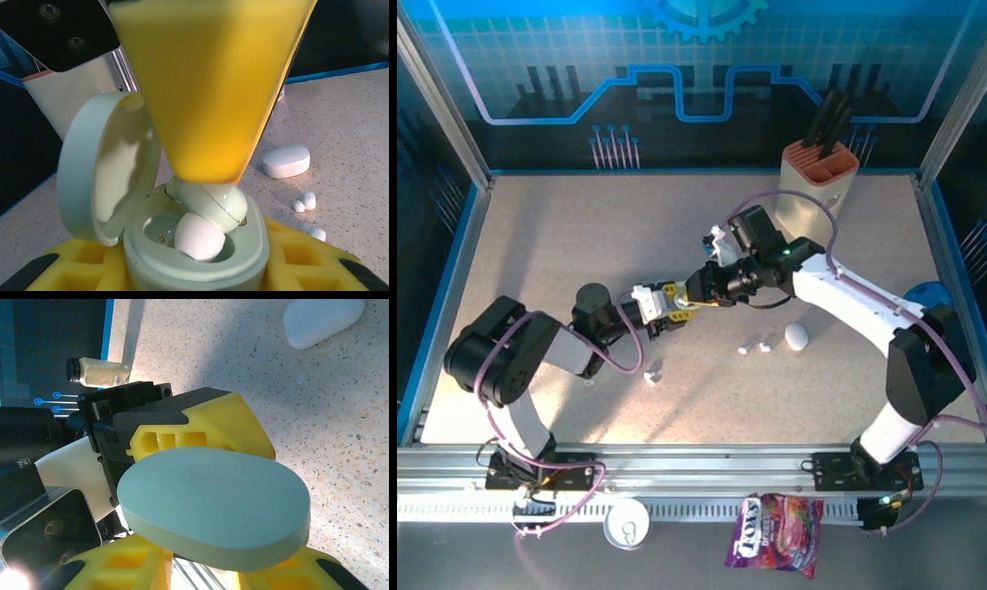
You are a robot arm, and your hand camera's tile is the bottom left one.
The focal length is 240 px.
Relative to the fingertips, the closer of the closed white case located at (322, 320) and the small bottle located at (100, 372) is the closed white case.
